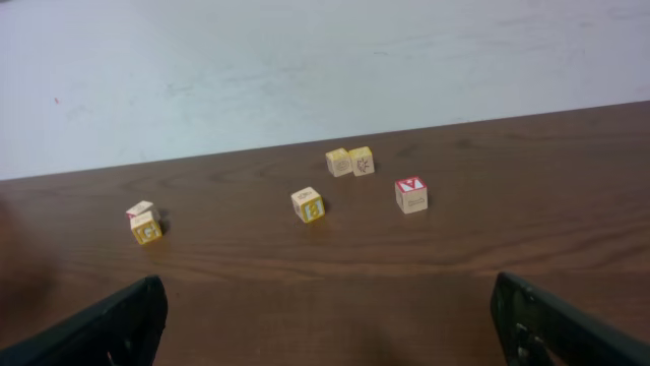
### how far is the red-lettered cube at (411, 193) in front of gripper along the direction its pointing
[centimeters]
26.3 centimeters.

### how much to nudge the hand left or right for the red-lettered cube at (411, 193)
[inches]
3.9 inches to the right.

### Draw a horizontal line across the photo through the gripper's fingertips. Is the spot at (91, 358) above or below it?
Below.

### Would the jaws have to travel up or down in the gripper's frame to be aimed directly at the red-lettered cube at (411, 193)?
Down.

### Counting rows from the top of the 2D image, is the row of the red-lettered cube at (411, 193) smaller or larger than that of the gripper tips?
Smaller.

